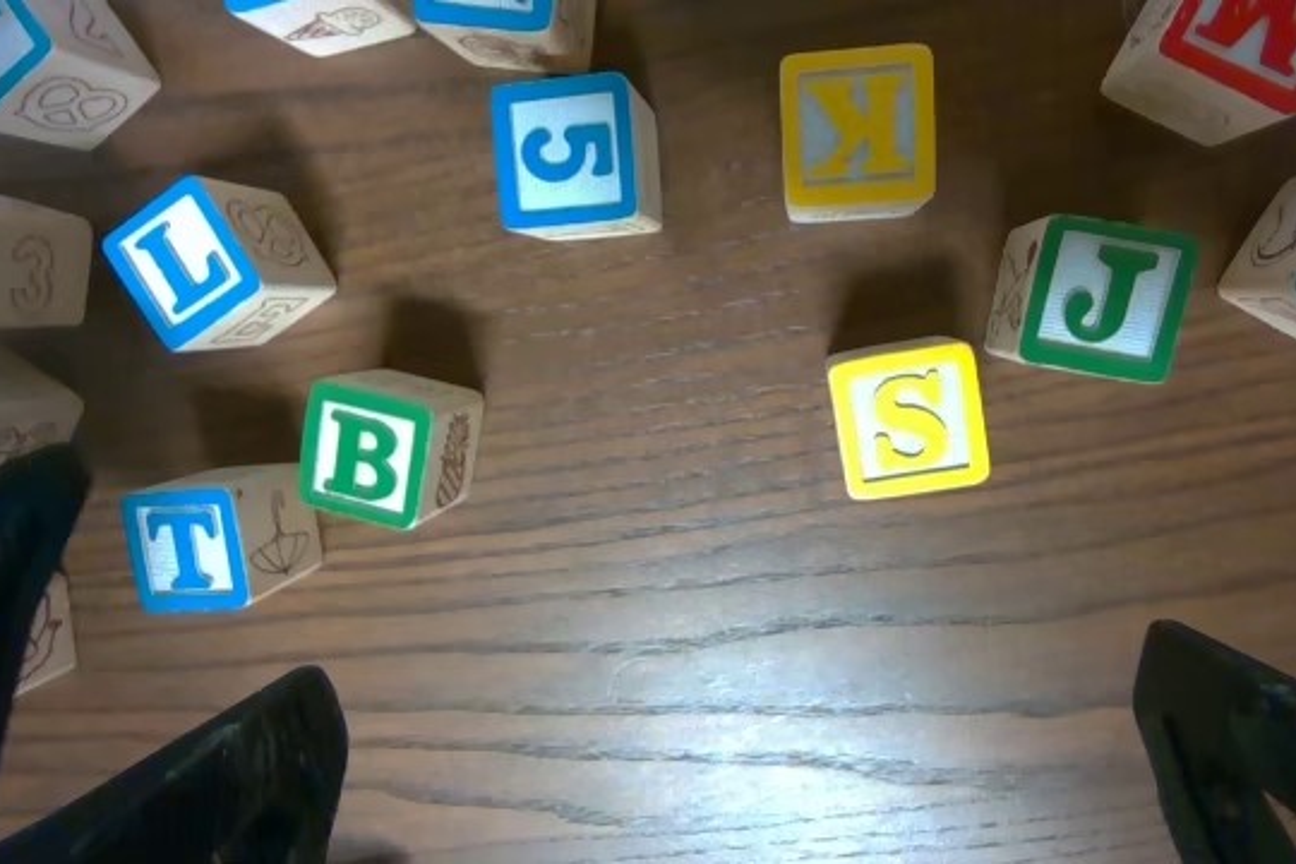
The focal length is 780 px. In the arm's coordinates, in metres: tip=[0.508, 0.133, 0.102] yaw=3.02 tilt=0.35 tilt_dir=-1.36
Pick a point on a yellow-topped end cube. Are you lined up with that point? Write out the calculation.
Yellow-topped end cube: at (858, 94)
Where the gripper would land: (765, 524)
Error right in the image ≈ 0.020 m
Error up in the image ≈ 0.095 m
Image right, in the arm's axes = (cos(yaw), sin(yaw)) = (cos(3.02), sin(3.02)) = (-0.993, 0.121)
Image up, in the arm's axes = (-sin(yaw), cos(yaw)) = (-0.121, -0.993)
Move = error right * image right + error up * image up = 0.020 * (-0.993, 0.121) + 0.095 * (-0.121, -0.993) = (-0.031, -0.092) m
Goal = tip + move = (0.508, 0.133) + (-0.031, -0.092) = (0.477, 0.041) m
Distance to move = sqrt((-0.031)^2 + (-0.092)^2) = 0.097 m
Lined up (within 0.02 m)? 0.097 >= 0.02, so no
